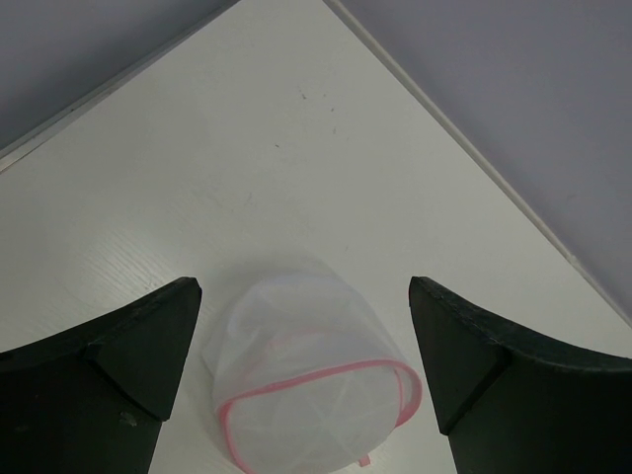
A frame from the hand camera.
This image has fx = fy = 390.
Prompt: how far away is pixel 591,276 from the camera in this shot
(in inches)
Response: 23.5

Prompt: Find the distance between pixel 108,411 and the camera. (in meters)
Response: 0.086

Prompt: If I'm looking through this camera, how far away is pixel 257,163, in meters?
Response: 0.409

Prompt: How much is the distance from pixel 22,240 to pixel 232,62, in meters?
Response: 0.269

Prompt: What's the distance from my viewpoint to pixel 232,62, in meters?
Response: 0.422

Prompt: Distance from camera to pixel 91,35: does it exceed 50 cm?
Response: No.

